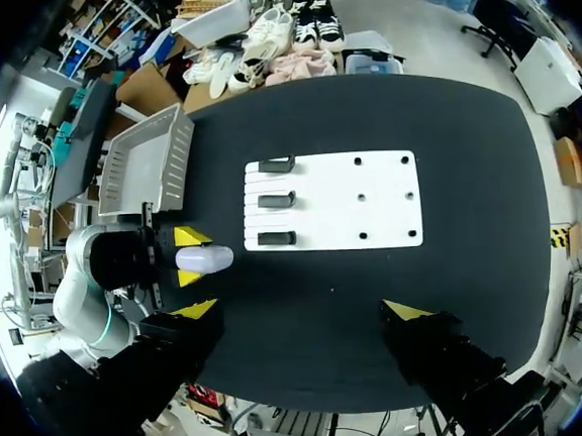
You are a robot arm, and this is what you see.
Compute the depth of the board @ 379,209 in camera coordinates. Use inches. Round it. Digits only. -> 12
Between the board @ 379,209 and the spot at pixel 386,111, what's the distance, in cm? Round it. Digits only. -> 19
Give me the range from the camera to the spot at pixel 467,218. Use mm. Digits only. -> 274
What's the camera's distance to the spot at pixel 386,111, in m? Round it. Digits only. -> 0.33
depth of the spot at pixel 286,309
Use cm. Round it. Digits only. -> 35
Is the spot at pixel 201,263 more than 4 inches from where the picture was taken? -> Yes.
